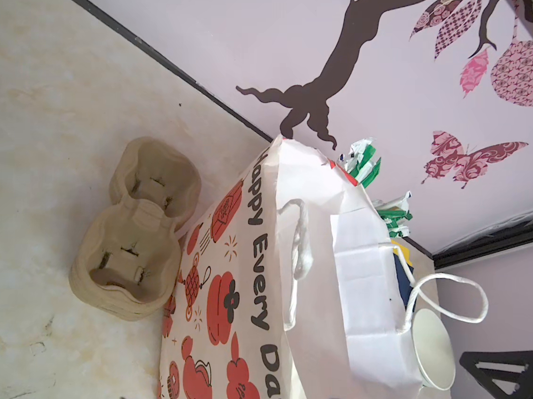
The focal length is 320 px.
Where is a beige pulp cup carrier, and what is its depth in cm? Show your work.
Location: (137, 232)
Opposite edges: (107, 312), (178, 151)
Span in pixels = √((178 − 107)² + (312 − 151)²) = 176 px
Physical span ≈ 21.8 cm
Depth = focal length × physical span ÷ span in pixels = 320 × 21.8 ÷ 176 = 39.6 cm
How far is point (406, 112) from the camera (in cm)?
62.4
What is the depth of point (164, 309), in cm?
39.9
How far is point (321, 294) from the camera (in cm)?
31.9
